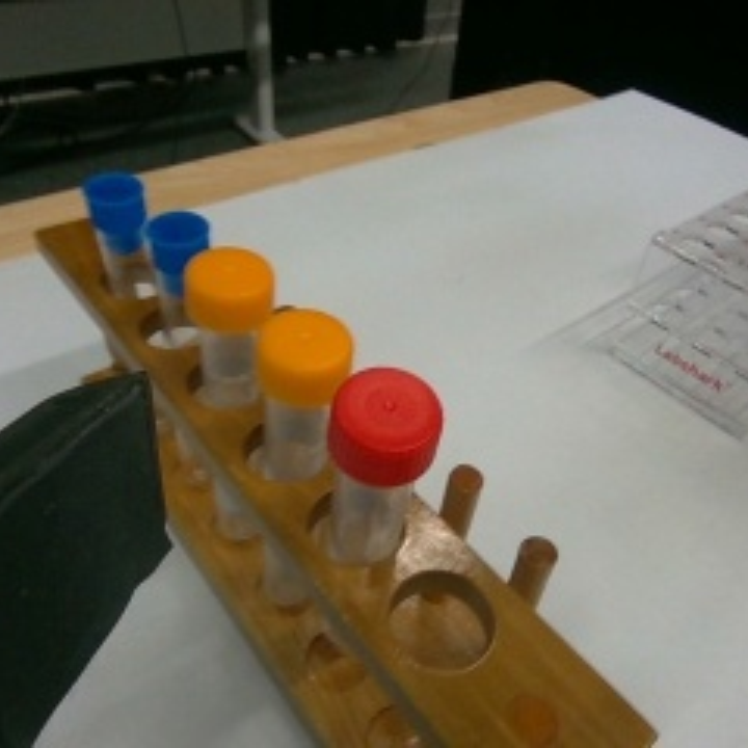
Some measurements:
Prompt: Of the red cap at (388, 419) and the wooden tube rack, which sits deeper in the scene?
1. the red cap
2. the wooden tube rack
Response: 2.

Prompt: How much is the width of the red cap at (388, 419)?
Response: 2.0 centimeters.

